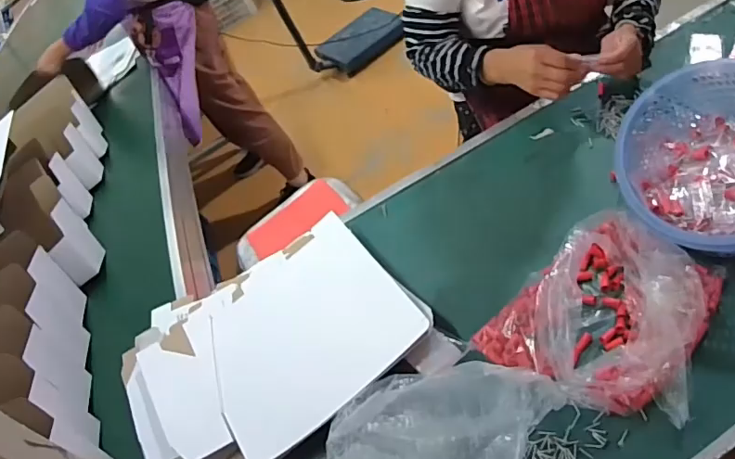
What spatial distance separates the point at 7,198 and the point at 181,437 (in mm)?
695

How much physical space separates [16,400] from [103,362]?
23.7cm

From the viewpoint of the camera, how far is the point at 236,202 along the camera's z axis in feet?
7.67

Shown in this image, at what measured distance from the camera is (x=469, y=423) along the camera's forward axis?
2.016 ft

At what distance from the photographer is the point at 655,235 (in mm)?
605

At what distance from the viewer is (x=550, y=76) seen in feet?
2.50

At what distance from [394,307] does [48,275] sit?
26.05 inches

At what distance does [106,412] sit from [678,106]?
985mm

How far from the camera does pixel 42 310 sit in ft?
2.81

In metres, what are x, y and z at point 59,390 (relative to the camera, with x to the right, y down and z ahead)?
(-0.471, 0.252, 0.756)

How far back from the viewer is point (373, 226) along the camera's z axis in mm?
865

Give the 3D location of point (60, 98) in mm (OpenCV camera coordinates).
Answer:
(-790, -314, 1278)

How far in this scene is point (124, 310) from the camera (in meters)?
1.03

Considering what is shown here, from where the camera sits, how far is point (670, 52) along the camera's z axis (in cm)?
85.0

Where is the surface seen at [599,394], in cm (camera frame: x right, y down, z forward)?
(24.0, 17.9, 55.0)

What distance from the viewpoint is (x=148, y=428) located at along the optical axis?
0.76 metres
